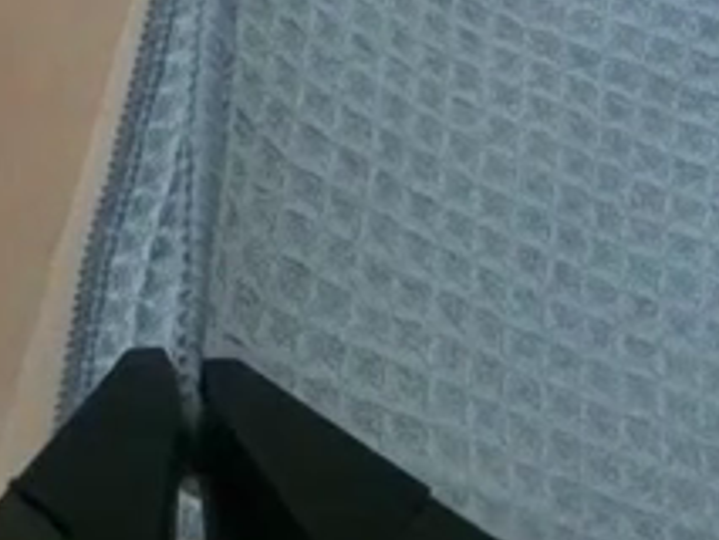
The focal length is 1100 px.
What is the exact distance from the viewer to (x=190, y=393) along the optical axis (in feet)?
0.34

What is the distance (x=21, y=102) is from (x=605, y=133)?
0.11m

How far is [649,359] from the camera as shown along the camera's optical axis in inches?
7.94

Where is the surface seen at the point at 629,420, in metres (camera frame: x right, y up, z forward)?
(0.043, -0.025, 0.200)

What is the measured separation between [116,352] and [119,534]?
133 millimetres

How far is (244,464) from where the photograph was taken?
8.5cm

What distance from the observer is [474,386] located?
19.8cm

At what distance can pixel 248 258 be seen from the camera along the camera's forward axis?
196 millimetres

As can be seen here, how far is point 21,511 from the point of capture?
0.231 feet

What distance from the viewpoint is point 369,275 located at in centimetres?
19.7

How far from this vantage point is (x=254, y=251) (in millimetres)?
196

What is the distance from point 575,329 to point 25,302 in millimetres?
99

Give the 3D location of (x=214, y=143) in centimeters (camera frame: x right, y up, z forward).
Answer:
(-2.6, 2.3, 19.6)

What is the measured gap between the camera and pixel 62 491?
0.07m

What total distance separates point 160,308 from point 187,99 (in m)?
0.04

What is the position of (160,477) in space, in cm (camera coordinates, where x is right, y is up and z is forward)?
(-1.4, -1.5, 7.9)

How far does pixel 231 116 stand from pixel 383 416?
0.06 m

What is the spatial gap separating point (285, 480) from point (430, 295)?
4.75 inches

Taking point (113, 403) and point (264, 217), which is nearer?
point (113, 403)

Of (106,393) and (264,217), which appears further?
(264,217)

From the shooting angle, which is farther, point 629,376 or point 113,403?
point 629,376
